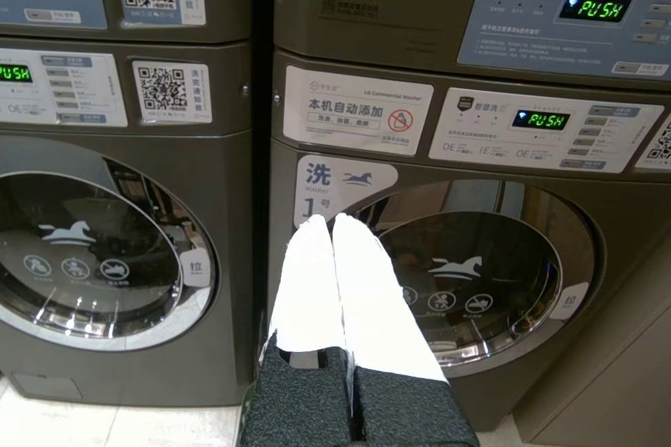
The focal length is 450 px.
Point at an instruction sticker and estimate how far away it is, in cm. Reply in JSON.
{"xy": [348, 111], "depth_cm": 61.3}
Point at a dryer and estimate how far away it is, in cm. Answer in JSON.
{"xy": [518, 175], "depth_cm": 65.8}
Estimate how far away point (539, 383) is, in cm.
121.0
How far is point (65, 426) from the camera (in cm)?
120.7
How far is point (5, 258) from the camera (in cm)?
86.2
